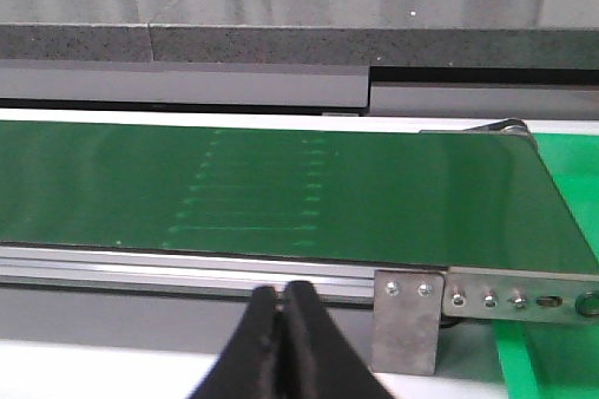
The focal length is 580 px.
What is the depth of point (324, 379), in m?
0.078
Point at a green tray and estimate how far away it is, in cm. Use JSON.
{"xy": [581, 384], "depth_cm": 30.2}
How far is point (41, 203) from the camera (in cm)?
34.3
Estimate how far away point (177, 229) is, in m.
0.317
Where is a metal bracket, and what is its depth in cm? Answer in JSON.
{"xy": [406, 295], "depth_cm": 29.0}
